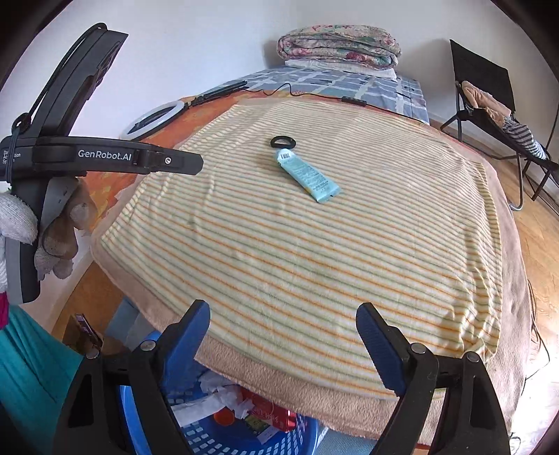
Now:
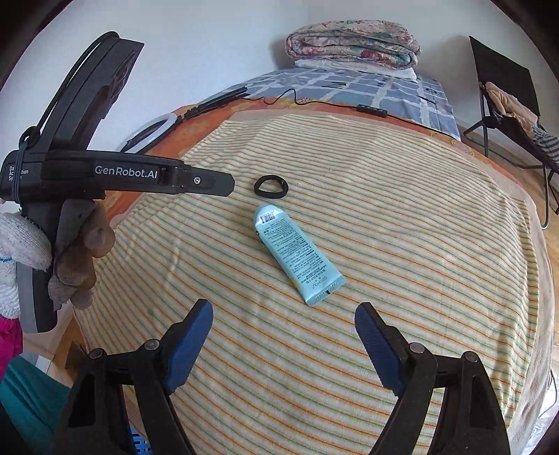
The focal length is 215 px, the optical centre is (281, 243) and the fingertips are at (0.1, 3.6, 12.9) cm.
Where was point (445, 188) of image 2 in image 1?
[409, 148]
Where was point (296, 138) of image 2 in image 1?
[297, 116]
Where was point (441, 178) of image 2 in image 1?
[407, 142]
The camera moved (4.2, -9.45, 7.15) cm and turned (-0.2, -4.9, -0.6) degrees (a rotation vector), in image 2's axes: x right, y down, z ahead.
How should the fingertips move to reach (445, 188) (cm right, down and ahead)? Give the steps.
Match in image 1: (409, 148)
Lens distortion: too large to triangulate
Depth by eye ≈ 20.7 cm
Right of the camera ≈ 20.7 cm
Down from the camera ≈ -6.8 cm
From the fingertips = (right, down, depth) - fingertips = (20.7, -6.8, 20.7) - (0.1, 3.6, 12.9) = (20.6, -10.4, 7.8) cm
Is that point where the fingertips would close? no
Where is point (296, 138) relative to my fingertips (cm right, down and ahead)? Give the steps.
Match in image 1: (297, 116)
Lens distortion: too large to triangulate
Depth by eye ≈ 30.2 cm
Right of the camera ≈ 2.4 cm
Down from the camera ≈ -16.0 cm
From the fingertips = (right, down, depth) - fingertips = (2.4, -16.0, 30.2) - (0.1, 3.6, 12.9) = (2.3, -19.6, 17.3) cm
Is that point where the fingertips would close? no
